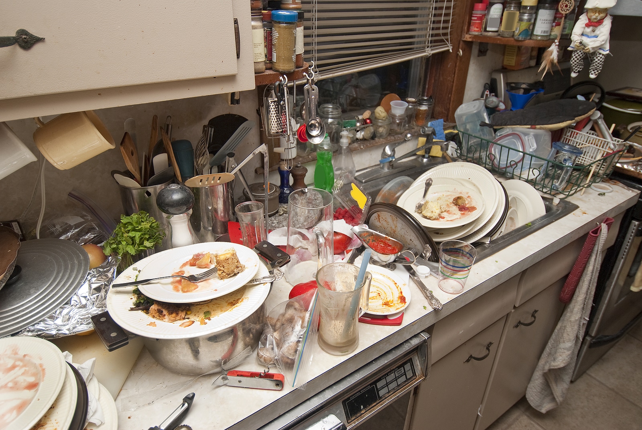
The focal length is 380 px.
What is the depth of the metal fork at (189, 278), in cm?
76.2
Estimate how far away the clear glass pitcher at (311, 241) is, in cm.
99.8
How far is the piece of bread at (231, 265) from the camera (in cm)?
79.8
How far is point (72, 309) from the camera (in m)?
0.747
